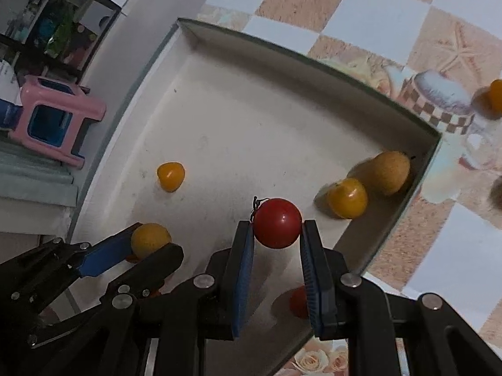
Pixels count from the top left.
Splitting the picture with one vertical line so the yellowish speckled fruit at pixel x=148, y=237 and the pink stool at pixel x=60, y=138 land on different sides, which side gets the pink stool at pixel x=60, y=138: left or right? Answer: Left
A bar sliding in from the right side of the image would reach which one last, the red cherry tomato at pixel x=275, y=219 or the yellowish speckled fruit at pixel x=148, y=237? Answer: The yellowish speckled fruit
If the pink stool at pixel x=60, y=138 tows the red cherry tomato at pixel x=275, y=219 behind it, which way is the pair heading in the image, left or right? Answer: Left
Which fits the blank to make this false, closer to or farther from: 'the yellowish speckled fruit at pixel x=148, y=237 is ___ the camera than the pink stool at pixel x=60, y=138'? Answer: Farther from
